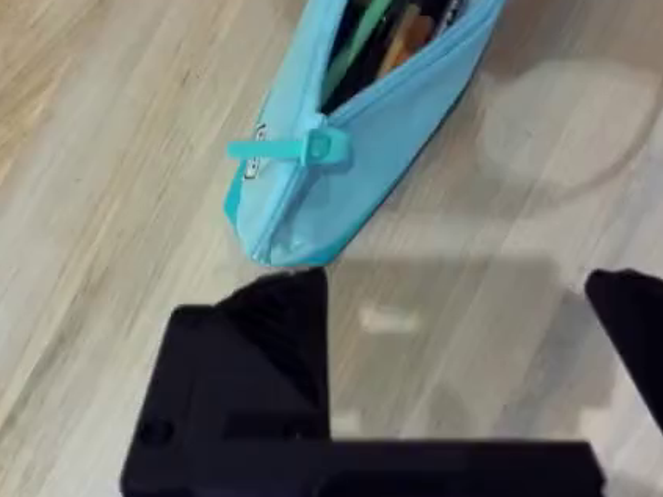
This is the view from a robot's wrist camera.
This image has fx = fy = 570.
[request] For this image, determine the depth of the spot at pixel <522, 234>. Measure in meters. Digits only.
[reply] 0.350
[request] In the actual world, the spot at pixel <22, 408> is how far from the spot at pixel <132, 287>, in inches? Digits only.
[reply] 4.3
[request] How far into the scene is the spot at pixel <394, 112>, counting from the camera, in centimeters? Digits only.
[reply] 30.0
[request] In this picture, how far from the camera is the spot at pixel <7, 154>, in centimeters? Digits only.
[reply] 39.9
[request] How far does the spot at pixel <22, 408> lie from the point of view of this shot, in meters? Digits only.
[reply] 0.379
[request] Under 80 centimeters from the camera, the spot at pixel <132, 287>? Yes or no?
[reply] Yes
